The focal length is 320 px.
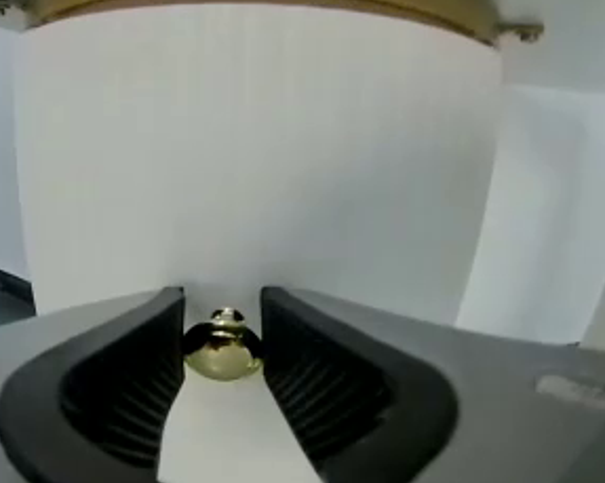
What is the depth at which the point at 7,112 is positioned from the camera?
56.2 centimetres

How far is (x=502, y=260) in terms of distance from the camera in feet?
2.403

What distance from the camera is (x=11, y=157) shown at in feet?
2.016

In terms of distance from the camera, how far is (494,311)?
0.797m
